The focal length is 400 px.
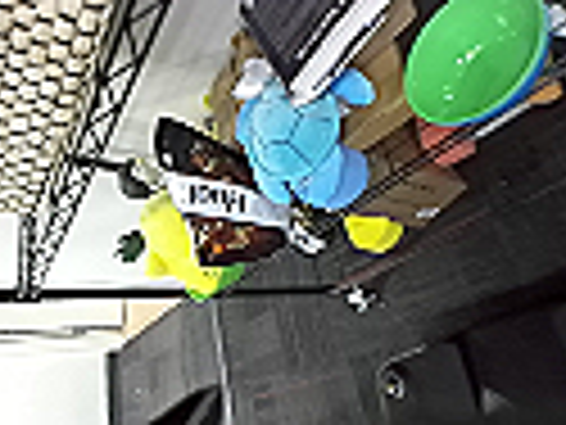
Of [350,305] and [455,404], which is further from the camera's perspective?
[350,305]

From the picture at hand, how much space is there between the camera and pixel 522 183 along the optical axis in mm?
977

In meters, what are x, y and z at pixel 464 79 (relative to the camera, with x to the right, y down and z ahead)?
(0.223, -0.164, 0.486)

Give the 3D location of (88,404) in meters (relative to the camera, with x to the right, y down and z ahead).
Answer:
(-1.323, 1.309, 2.661)

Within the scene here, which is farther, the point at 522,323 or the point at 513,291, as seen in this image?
the point at 513,291

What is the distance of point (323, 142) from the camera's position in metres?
0.518

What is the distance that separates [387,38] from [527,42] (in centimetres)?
18.6

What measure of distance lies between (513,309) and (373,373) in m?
0.508

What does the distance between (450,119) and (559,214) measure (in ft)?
2.207

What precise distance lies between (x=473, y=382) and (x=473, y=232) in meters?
0.427

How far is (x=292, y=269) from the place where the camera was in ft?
5.450

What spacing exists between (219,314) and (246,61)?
5.554 feet

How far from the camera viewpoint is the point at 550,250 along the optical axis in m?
0.933

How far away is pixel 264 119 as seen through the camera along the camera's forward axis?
52.7cm

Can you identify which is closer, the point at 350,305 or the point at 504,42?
the point at 504,42

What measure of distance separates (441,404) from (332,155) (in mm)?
613

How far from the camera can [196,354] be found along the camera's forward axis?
2.234m

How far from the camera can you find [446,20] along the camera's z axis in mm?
472

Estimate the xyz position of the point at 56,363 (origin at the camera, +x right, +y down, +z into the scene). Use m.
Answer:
(-1.523, 1.022, 2.638)

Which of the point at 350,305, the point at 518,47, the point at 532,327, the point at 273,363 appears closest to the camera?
the point at 518,47

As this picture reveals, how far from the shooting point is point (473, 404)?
0.760 m

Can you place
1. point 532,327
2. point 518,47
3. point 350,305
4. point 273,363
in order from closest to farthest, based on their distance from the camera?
point 518,47 → point 532,327 → point 350,305 → point 273,363

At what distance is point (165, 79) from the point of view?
0.860m
